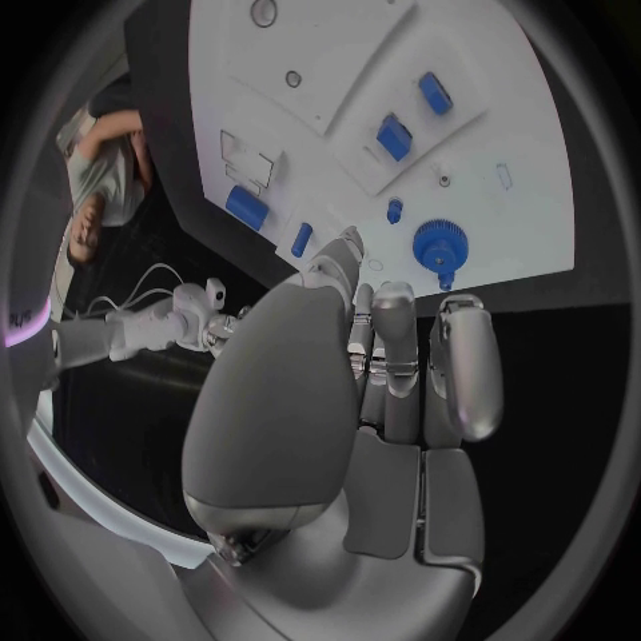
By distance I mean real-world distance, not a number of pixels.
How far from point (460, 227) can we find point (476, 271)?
0.06 m

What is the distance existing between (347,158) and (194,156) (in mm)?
243

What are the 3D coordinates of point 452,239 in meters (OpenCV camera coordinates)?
(0.126, -0.064, 0.140)

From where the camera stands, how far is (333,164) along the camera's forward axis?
149mm

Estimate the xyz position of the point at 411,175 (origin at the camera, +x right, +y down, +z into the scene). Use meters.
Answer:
(0.077, -0.100, 0.122)

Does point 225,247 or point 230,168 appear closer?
point 230,168

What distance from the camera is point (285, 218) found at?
0.25m

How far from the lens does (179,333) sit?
284 mm

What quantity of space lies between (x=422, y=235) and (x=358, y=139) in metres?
0.10

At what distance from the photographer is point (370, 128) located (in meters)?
0.10

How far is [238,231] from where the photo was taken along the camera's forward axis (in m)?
0.34

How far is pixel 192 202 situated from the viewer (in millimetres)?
304

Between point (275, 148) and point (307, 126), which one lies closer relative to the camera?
point (307, 126)

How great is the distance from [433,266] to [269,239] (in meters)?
0.27

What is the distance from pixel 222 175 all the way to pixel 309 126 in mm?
165

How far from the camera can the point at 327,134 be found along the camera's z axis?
0.408 ft

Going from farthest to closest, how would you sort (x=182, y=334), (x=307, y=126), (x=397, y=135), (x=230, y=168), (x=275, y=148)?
(x=182, y=334) > (x=230, y=168) > (x=275, y=148) > (x=307, y=126) > (x=397, y=135)

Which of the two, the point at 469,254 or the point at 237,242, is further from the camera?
the point at 237,242

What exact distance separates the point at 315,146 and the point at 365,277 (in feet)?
0.59

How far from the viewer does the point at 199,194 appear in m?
0.27

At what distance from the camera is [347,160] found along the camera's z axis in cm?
13.3

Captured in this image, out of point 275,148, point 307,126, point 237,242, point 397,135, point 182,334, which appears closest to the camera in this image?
point 397,135

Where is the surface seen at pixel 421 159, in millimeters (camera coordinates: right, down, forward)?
(79, -103, 107)
